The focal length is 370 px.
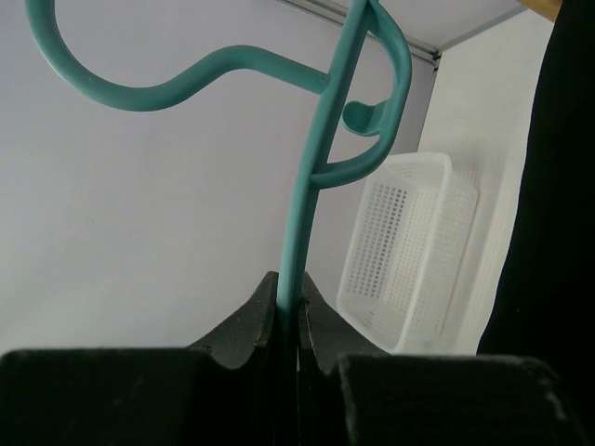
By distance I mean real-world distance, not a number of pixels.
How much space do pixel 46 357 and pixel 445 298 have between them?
662mm

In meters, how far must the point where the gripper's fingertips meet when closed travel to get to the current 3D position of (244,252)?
0.704

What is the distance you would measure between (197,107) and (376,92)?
1.396 ft

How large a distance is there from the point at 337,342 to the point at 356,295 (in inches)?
29.81

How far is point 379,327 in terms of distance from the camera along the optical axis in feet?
2.431

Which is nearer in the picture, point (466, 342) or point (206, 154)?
point (466, 342)

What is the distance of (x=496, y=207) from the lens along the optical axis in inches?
23.16

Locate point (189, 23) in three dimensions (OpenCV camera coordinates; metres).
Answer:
(-0.223, -0.417, 0.742)

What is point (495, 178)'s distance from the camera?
1.973ft

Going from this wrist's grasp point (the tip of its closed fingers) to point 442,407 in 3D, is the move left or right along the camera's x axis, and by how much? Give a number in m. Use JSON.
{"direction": "right", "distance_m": 0.016}

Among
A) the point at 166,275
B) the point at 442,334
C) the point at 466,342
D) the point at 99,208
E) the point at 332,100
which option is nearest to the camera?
the point at 332,100

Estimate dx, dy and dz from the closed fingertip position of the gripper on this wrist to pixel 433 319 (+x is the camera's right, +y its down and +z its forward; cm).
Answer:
(23.5, 13.8, 46.8)

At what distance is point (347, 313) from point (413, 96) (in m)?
0.558

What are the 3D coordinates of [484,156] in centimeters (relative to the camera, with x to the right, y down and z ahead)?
(33.0, -12.3, 63.7)

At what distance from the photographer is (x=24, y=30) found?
66.7 cm

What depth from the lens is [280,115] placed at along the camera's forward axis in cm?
82.2

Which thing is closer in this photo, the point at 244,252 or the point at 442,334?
the point at 442,334

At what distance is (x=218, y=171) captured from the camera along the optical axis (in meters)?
0.801

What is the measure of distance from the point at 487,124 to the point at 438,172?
0.125 m

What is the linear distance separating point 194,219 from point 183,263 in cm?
10.0

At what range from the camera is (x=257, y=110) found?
2.642ft

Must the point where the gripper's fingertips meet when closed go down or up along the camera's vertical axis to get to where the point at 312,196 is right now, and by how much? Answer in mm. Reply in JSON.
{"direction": "up", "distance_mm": 28}

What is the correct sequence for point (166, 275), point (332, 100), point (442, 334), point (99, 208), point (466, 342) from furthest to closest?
1. point (166, 275)
2. point (99, 208)
3. point (442, 334)
4. point (466, 342)
5. point (332, 100)

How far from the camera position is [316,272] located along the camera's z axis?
89.9 cm

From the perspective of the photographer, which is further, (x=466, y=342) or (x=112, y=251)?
(x=112, y=251)

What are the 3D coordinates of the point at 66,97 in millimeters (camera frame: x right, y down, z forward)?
(-450, -251, 701)

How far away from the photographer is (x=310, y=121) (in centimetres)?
84.3
